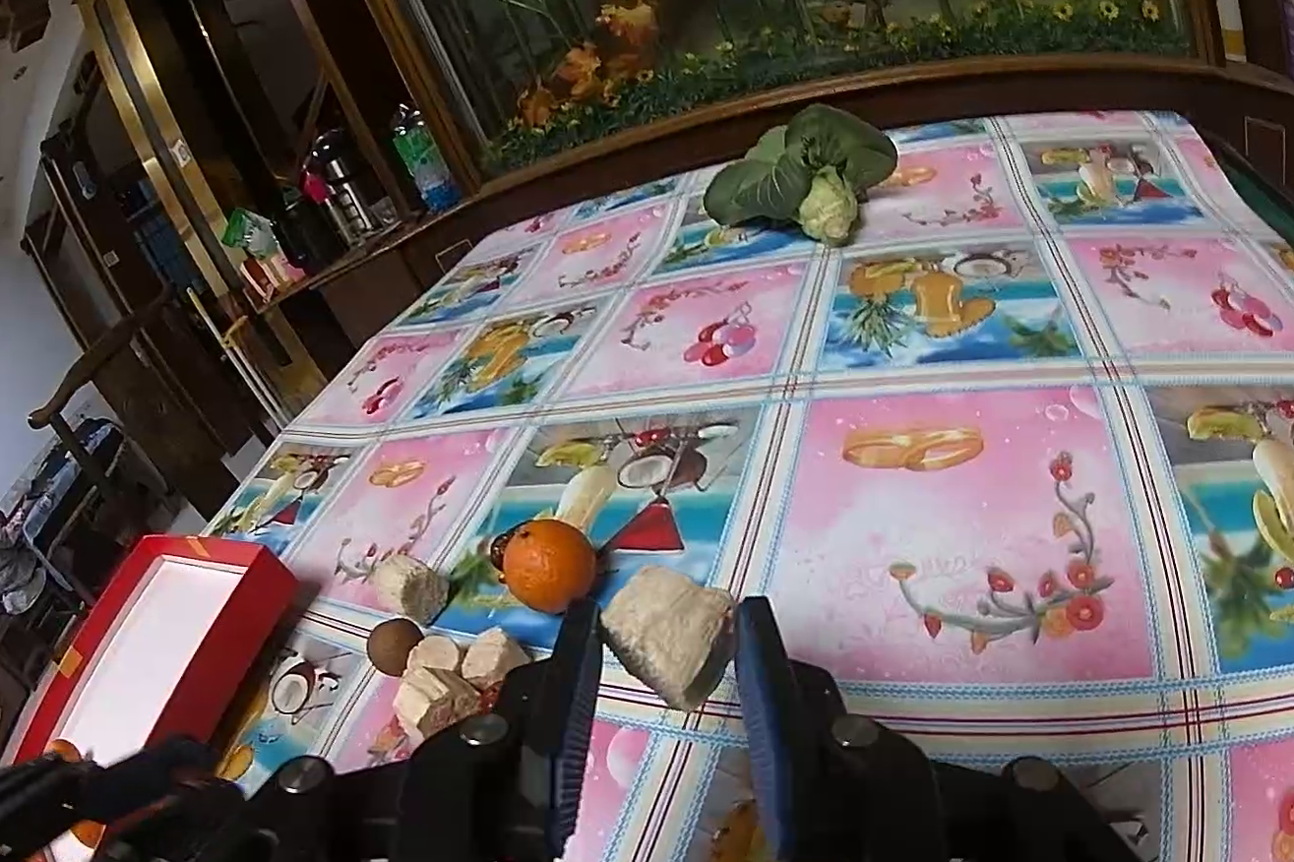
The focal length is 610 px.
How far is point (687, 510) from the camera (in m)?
0.23
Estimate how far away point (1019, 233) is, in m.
0.30
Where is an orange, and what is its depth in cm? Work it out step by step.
Pixel: (547, 561)
Edges: (508, 538), (588, 591)
Span in the image = sqrt((588 - 508)^2 + (591 - 538)^2) = 96 px
True span ≈ 3.4 cm
Distance = focal length * true span / span in the image = 610 * 3.4 / 96 = 21.6 cm
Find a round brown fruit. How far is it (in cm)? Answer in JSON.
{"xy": [388, 645], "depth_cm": 20.7}
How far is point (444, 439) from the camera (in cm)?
35.2
